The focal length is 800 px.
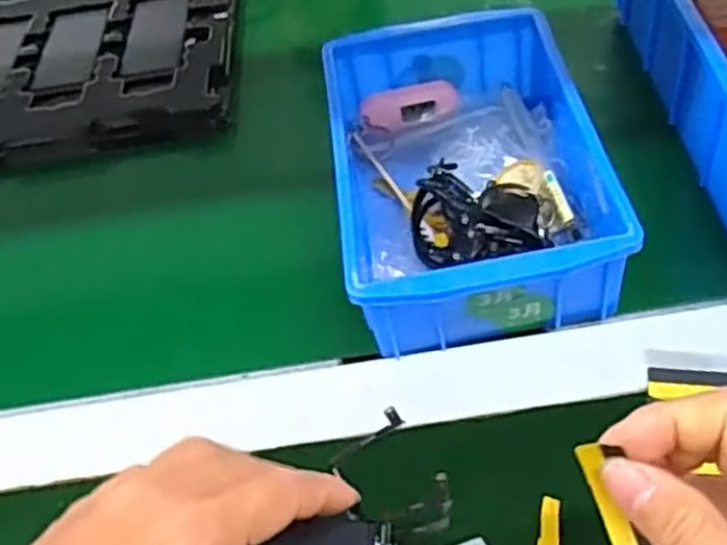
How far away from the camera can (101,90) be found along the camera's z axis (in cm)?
55.4

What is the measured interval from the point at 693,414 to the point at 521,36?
30.9 centimetres

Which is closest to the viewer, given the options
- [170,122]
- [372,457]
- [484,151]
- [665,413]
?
[665,413]

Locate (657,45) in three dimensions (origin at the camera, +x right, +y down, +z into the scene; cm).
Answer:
(18.6, -14.4, 48.1)

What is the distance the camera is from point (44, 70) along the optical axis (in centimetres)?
59.2

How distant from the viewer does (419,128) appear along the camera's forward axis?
485 millimetres

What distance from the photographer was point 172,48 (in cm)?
58.4

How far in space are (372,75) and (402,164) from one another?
0.192 feet

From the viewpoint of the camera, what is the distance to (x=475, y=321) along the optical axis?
0.382 meters

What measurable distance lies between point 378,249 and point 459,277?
0.266 ft

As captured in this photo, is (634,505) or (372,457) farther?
(372,457)

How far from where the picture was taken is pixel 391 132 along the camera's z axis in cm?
49.0

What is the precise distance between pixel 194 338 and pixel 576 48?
38.4cm

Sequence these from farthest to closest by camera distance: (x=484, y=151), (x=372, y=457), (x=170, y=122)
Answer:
1. (x=170, y=122)
2. (x=484, y=151)
3. (x=372, y=457)

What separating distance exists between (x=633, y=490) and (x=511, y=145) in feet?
0.862

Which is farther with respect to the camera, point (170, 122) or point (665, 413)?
point (170, 122)

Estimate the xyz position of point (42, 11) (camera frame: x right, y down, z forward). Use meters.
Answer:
(-0.246, -0.201, 0.632)

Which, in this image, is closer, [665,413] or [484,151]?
[665,413]

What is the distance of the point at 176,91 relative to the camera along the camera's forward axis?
53.9 centimetres

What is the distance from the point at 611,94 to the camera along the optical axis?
51.5cm

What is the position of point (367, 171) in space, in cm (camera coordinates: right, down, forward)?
(0.3, -6.0, 47.1)

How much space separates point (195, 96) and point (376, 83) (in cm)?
12.7

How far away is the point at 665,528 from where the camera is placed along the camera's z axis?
0.733 ft
